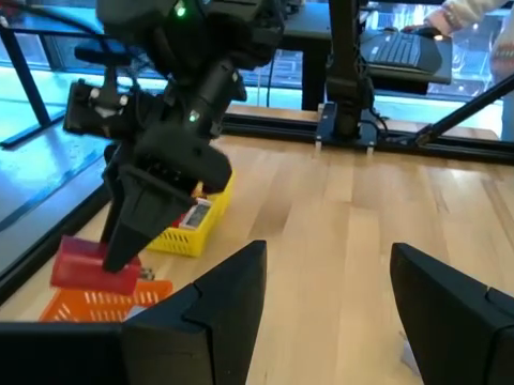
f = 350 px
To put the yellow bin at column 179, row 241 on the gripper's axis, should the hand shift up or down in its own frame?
Down.
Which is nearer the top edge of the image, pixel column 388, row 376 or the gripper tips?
The gripper tips.
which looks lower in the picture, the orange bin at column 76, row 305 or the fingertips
The orange bin at column 76, row 305.
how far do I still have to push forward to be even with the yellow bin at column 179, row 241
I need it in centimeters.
Roughly 29.8 cm.
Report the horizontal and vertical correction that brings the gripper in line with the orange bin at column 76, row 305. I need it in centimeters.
23.7 cm to the left / 17.2 cm down.
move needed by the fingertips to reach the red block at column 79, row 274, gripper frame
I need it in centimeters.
17.4 cm to the left / 9.0 cm down / 12.8 cm forward.
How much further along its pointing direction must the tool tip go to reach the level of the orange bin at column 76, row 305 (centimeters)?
Roughly 19.7 cm.
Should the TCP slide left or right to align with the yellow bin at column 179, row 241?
Left.
